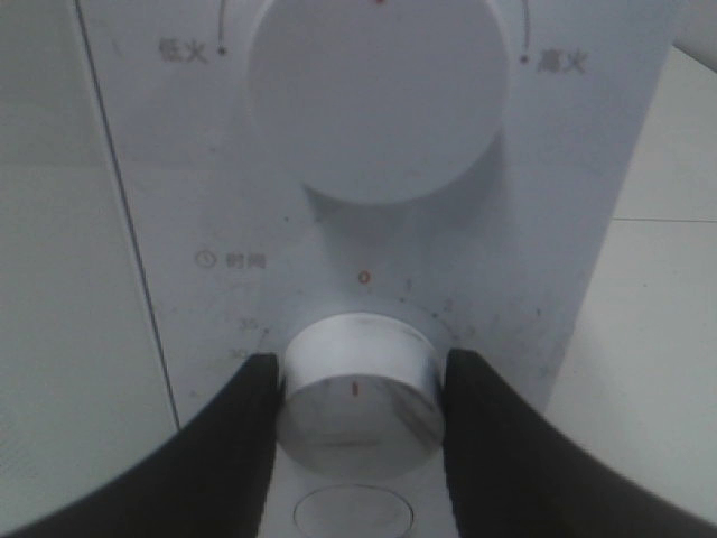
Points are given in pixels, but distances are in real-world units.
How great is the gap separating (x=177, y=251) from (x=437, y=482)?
9.7 centimetres

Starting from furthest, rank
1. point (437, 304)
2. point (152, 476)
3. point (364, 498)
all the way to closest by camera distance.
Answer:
point (364, 498)
point (437, 304)
point (152, 476)

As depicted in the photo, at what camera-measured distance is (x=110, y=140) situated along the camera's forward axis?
0.10m

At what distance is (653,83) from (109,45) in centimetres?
8.9

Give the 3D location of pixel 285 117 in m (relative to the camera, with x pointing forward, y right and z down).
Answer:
(0.079, -0.010, -0.018)

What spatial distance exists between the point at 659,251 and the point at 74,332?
359 millimetres

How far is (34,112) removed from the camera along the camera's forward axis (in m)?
0.10

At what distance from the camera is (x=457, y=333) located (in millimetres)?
124

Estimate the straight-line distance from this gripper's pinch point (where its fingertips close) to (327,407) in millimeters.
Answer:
10

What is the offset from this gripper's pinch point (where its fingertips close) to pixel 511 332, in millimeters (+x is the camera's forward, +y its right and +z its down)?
(4, 34, -13)

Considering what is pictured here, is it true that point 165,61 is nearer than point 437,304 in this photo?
Yes

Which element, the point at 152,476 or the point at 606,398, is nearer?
the point at 152,476

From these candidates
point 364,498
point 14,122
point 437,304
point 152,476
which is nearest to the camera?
point 152,476

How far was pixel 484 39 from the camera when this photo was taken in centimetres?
7.3

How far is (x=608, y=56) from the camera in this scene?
90 millimetres

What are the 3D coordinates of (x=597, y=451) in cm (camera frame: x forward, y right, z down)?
(24.4, 10.3, 8.8)

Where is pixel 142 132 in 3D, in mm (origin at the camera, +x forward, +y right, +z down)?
(99, -38, -20)

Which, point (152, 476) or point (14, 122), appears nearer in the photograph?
point (152, 476)

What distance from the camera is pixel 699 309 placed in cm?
32.5

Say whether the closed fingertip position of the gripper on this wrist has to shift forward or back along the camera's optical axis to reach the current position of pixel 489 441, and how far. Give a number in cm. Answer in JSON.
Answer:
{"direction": "back", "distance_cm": 3.3}

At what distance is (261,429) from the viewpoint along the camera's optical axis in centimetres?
9.9

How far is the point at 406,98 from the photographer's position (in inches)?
3.03

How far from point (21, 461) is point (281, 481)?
71mm

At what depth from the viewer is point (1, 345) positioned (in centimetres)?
13.0

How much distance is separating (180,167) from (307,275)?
1.28 inches

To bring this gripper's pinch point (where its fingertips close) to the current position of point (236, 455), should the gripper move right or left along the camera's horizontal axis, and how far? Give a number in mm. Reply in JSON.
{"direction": "left", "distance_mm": 18}

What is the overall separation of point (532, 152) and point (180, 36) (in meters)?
0.06
